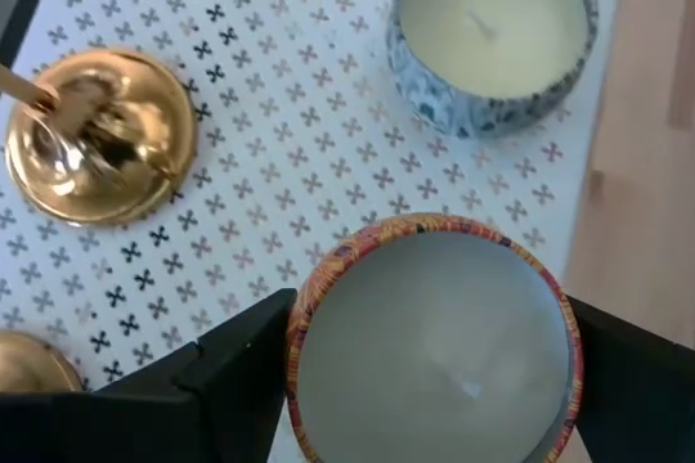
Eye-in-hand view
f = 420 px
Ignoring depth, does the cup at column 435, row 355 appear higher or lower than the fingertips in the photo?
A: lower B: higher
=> A: lower
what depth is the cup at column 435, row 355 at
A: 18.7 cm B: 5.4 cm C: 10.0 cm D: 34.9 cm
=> C: 10.0 cm
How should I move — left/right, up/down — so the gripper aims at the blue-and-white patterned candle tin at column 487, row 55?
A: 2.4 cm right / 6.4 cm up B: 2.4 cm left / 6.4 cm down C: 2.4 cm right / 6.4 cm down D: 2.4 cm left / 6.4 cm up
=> A: 2.4 cm right / 6.4 cm up
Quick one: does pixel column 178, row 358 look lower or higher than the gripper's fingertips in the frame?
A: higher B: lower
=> B: lower
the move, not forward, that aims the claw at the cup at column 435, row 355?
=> 0.3 cm right / 0.6 cm down
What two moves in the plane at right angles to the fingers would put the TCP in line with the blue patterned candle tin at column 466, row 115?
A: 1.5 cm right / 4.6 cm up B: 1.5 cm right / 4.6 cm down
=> A: 1.5 cm right / 4.6 cm up
